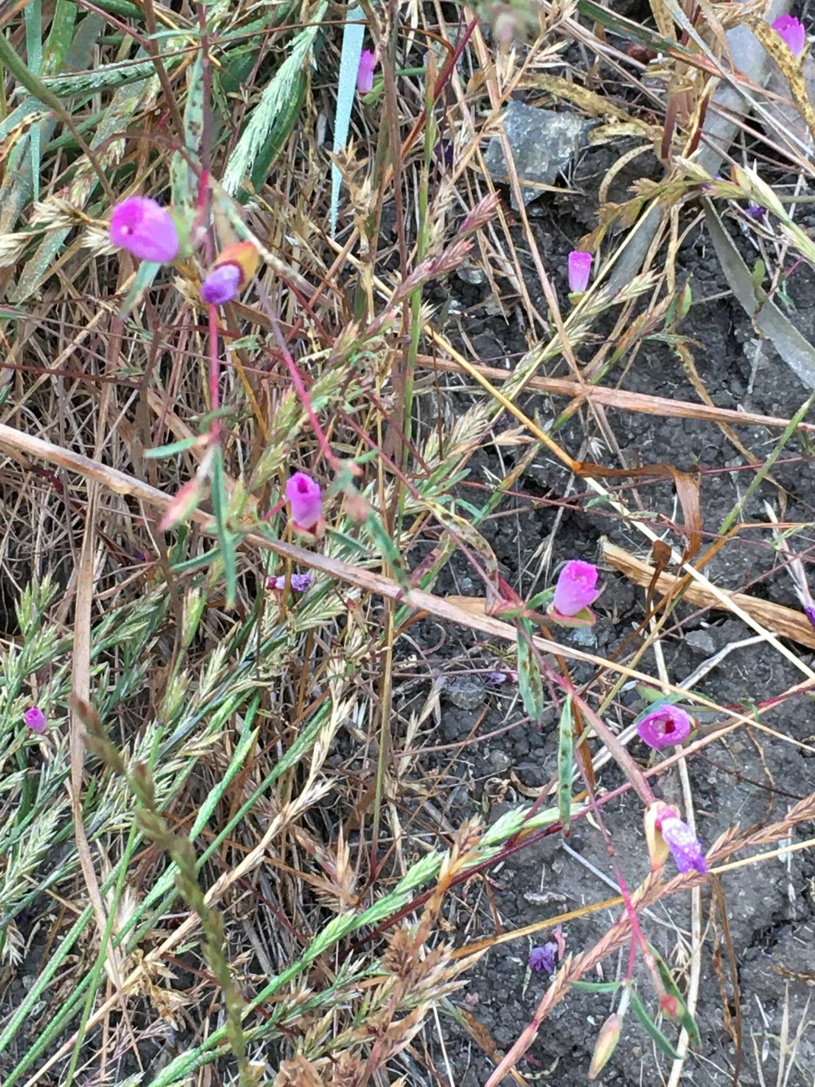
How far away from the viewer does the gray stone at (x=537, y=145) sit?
Estimated at 54.1 cm.
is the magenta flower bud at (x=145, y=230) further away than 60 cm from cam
No
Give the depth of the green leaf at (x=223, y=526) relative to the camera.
The green leaf at (x=223, y=526) sits about 29.0 cm away.
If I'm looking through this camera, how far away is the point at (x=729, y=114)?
Roughly 52.8 cm.
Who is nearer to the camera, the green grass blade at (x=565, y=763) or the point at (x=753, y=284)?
The green grass blade at (x=565, y=763) is in front.
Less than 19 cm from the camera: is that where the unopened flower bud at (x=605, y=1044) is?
No
